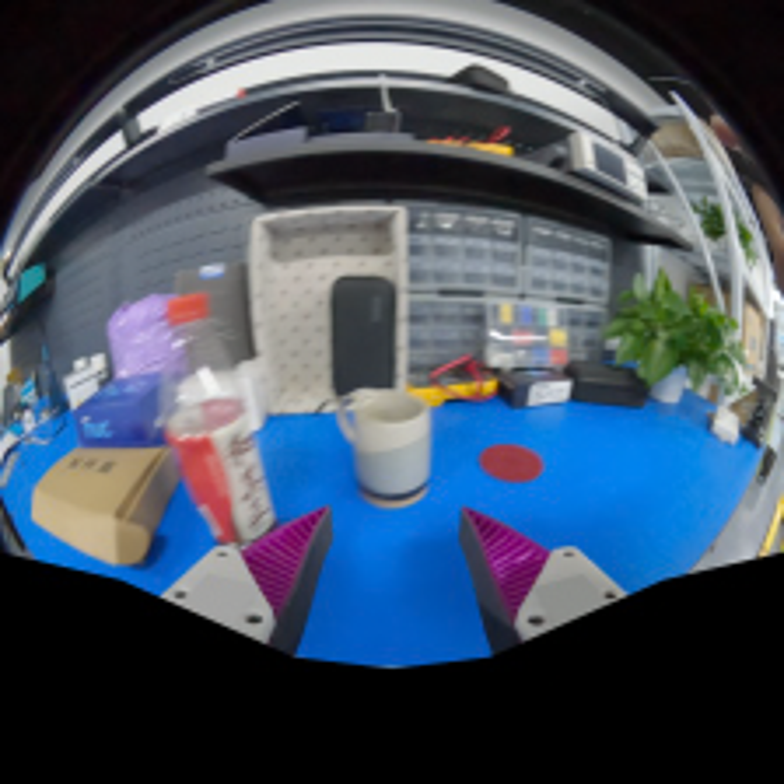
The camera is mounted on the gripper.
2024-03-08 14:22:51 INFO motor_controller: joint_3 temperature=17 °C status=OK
<question>What would you say the width of the cup near (x=390, y=446) is? Report lengths in m.</question>
<answer>0.077 m</answer>
<question>Given the blue worktop near (x=614, y=491) and the red disc near (x=512, y=460), return the one closer to the camera.</question>
<answer>The blue worktop</answer>
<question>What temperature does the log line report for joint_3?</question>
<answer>The log line reports a temperature of 17 °C for joint_3.</answer>
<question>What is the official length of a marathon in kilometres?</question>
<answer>42.195 kilometres</answer>
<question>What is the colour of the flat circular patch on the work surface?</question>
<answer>Dark red</answer>
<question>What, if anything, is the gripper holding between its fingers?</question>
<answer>The gripper is not holding anything between its fingers.</answer>
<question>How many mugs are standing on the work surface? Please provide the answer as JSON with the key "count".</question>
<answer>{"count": 1}</answer>
